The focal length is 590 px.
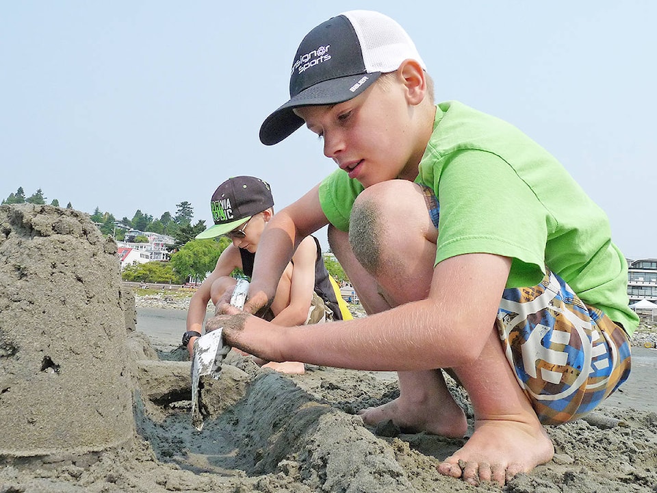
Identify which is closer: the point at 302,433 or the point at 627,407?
the point at 302,433

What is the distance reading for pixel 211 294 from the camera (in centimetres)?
462

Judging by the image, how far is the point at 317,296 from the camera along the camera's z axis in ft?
15.2

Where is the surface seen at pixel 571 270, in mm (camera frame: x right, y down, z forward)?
(863, 84, 2090)

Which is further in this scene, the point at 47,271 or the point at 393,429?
the point at 393,429

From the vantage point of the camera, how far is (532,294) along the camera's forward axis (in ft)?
6.06

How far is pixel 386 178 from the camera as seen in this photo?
205cm

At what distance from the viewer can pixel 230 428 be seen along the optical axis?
2748mm

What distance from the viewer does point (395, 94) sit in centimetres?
197

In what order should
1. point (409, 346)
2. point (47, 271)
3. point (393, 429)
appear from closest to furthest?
1. point (409, 346)
2. point (47, 271)
3. point (393, 429)

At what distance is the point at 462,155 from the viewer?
1.74m

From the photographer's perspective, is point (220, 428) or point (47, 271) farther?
point (220, 428)

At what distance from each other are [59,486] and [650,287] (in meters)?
60.0

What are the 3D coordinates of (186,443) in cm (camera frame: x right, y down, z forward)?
(-60, 84, 250)

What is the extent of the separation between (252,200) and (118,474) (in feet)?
9.06

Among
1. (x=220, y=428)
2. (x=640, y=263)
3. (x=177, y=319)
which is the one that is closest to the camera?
(x=220, y=428)

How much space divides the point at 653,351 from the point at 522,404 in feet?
43.8

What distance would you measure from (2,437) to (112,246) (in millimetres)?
712

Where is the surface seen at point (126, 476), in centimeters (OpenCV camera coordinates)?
(-60, 68, 174)

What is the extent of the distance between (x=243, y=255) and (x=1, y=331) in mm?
2794

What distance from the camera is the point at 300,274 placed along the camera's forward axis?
13.2ft

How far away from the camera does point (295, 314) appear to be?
3994 millimetres

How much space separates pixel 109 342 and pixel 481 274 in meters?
1.23
